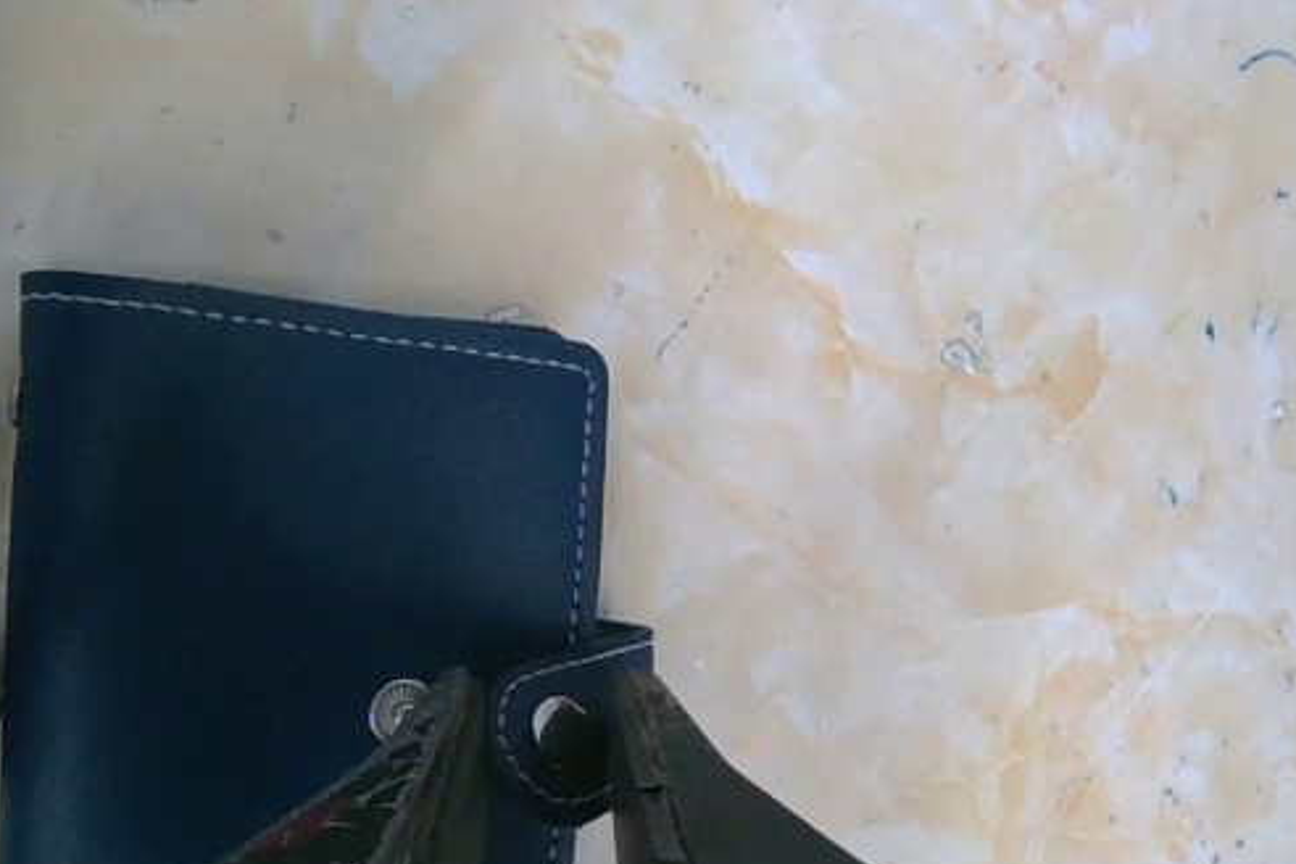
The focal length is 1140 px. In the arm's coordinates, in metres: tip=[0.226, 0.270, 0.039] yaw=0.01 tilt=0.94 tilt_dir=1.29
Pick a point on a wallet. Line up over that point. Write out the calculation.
Wallet: at (314, 470)
Spot straight below the gripper: (552, 689)
Offset right in the picture: about -0.030 m
Offset up in the picture: about 0.028 m
Picture right, in the arm's axes = (cos(yaw), sin(yaw)) = (cos(0.01), sin(0.01)) = (1.000, 0.010)
Picture up, in the arm's axes = (-sin(yaw), cos(yaw)) = (-0.010, 1.000)
Move = offset right * picture right + offset up * picture up = -0.030 * (1.000, 0.010) + 0.028 * (-0.010, 1.000) = (-0.030, 0.028) m
Target = tip + move = (0.226, 0.270) + (-0.030, 0.028) = (0.196, 0.298) m
Length of the move = sqrt((-0.030)^2 + 0.028^2) = 0.041 m
Lined up before the move (within 0.02 m)? 0.041 >= 0.02, so no
